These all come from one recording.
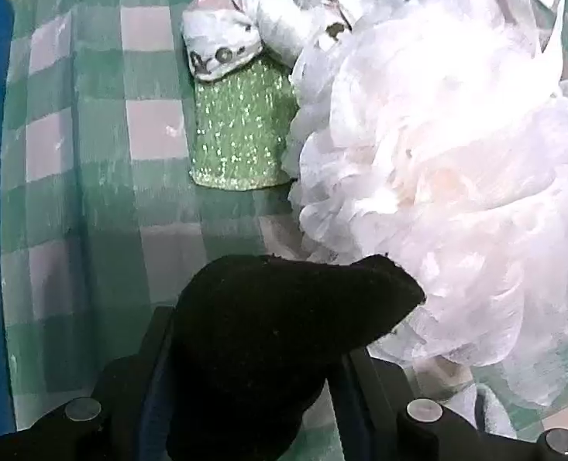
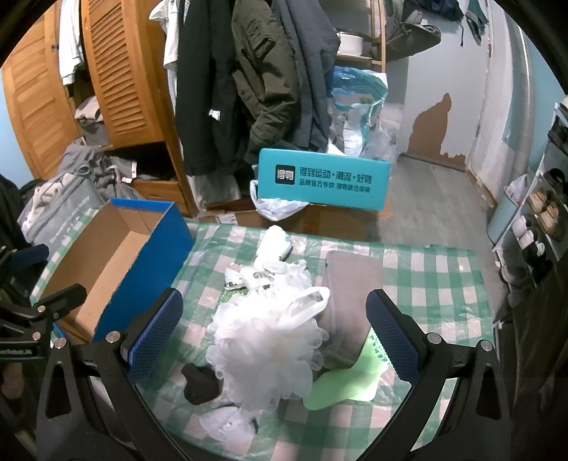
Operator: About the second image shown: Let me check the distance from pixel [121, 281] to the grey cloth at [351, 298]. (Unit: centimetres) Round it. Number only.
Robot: 34
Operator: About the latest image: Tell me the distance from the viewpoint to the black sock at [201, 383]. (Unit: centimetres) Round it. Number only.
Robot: 22
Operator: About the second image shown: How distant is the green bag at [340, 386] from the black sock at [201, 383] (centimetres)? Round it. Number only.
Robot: 19
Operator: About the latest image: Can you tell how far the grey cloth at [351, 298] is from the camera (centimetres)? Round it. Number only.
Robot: 31
